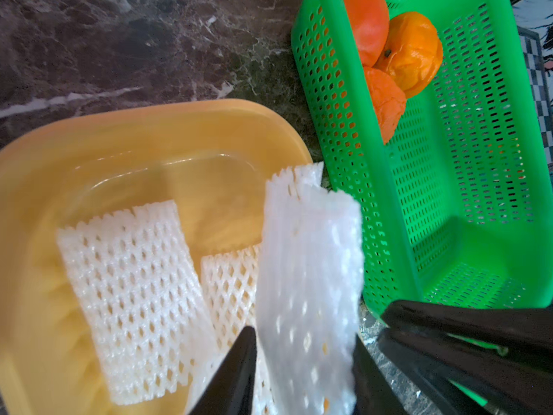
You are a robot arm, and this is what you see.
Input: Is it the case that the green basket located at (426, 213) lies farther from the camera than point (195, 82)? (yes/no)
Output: Yes.
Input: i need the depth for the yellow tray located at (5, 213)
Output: 11.3 cm.
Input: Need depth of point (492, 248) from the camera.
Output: 30.1 cm.
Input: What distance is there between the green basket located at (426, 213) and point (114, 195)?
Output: 33.0 cm.
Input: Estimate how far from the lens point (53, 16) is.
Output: 16.6 cm.
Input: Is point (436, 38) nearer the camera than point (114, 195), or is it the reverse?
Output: Point (114, 195).
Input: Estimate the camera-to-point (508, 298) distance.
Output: 24.8 cm.
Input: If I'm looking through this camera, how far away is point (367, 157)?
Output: 14.8 cm.
